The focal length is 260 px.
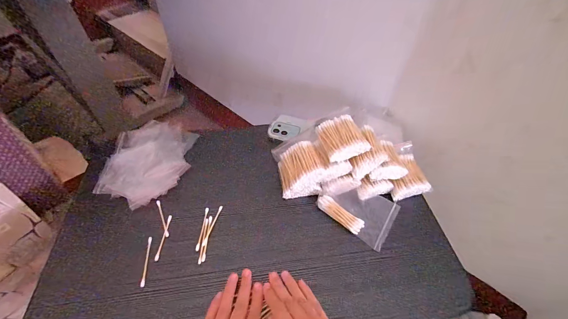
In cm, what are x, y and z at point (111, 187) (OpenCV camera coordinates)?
(-29.1, 4.8, 44.4)

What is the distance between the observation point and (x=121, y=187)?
0.444 meters

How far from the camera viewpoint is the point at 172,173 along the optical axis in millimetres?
463

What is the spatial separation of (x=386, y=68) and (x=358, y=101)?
0.353 feet

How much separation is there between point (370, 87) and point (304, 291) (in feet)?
1.795

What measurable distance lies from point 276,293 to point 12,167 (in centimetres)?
47.4

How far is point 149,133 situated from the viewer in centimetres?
50.7

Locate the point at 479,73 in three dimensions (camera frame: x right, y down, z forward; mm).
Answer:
(395, -174, 531)

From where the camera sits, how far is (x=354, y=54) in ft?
2.300

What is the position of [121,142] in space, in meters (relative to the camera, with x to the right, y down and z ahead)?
(-0.310, -0.033, 0.500)

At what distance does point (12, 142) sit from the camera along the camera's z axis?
42.2cm

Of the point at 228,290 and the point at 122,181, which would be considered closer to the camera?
the point at 228,290

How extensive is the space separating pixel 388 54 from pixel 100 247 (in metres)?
0.704

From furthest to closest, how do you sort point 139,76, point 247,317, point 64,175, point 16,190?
point 139,76
point 64,175
point 16,190
point 247,317

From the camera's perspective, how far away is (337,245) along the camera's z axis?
0.420 metres

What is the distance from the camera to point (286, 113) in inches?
31.75

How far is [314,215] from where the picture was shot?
0.443m

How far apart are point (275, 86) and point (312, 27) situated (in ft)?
0.645

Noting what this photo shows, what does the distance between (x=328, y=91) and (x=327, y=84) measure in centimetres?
1.9

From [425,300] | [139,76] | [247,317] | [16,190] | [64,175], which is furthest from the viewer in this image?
[139,76]

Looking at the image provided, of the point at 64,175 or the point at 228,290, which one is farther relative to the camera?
the point at 64,175

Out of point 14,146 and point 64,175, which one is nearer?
point 14,146

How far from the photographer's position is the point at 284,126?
54.3 cm
